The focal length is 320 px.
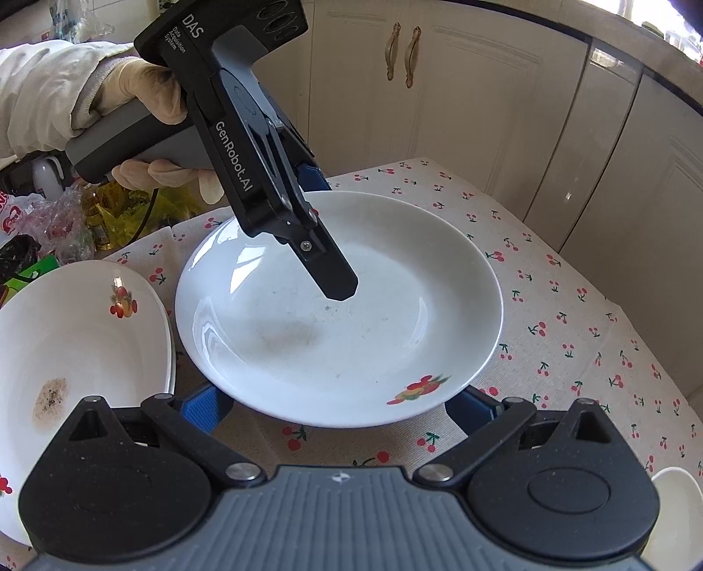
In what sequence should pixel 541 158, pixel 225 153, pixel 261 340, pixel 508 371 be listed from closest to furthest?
pixel 225 153, pixel 261 340, pixel 508 371, pixel 541 158

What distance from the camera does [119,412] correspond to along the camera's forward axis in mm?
76

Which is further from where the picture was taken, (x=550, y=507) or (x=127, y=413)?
(x=127, y=413)

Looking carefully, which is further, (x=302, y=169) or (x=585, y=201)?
(x=585, y=201)

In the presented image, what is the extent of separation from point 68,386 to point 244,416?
119 millimetres

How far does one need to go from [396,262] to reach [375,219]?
34 mm

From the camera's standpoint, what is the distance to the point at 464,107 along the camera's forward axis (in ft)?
1.641

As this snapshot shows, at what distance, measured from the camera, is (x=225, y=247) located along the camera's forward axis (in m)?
0.165

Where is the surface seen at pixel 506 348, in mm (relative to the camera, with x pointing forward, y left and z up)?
(195, -109, -31)

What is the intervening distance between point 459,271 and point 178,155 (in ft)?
0.578

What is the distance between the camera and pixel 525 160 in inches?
17.85

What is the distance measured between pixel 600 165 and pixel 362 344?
18.63 inches

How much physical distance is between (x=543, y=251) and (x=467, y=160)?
373 millimetres

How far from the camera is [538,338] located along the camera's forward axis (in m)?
0.201

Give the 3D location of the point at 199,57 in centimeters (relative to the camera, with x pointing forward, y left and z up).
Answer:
(10.9, 6.5, 11.1)

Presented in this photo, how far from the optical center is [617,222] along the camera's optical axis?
35.3cm

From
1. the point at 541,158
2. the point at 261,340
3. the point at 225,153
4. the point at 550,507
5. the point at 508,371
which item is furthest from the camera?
the point at 541,158

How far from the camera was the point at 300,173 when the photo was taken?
22.2cm

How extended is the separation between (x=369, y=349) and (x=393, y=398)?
3.5 centimetres

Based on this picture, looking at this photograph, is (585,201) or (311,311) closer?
(311,311)

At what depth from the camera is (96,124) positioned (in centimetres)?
14.6

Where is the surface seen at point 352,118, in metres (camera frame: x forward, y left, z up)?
(0.773, -0.031, 0.483)

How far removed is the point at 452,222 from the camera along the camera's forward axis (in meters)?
0.276
